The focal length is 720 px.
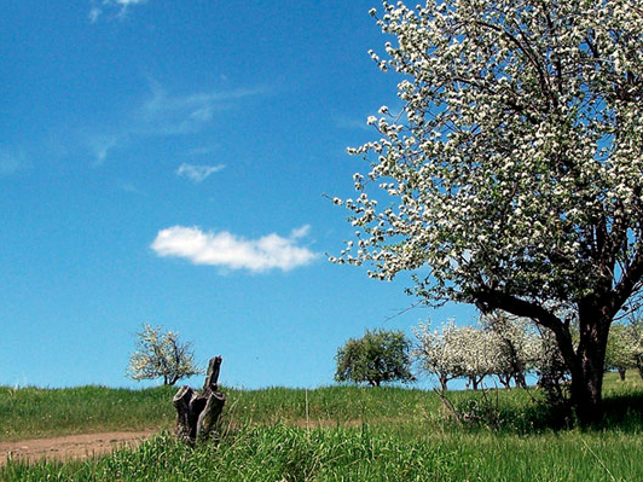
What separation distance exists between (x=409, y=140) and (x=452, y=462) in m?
9.43

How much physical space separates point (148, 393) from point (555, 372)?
1543cm

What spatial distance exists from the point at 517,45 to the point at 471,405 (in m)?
9.32

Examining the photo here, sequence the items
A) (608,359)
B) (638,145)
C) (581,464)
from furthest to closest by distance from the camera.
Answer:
(608,359)
(638,145)
(581,464)

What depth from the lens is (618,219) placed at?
16850 mm

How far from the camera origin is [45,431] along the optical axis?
20455 millimetres

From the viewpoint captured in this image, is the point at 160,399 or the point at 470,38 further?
the point at 160,399

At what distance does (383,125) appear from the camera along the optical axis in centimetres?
1785

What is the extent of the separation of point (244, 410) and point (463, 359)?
36.0 meters

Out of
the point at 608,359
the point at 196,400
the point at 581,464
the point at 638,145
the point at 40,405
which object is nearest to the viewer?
the point at 581,464

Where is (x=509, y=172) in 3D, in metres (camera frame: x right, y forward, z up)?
(4.29, 16.32, 1.57)

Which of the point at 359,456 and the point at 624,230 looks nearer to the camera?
the point at 359,456

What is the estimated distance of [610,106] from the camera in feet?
57.7

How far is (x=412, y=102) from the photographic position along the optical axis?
1778 cm

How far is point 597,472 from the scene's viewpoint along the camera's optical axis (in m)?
8.94

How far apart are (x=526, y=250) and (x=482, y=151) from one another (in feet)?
8.71

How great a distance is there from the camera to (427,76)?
698 inches

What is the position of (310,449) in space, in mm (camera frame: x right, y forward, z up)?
(-167, 10487, -3051)

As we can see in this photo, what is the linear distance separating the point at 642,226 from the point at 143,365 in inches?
1510

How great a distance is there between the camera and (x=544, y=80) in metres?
17.2

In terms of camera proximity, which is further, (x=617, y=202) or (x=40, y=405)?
(x=40, y=405)

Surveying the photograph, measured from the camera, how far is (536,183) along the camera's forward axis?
16.4 meters

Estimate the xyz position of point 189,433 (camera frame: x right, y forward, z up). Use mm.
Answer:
(-2256, 12244, -3275)
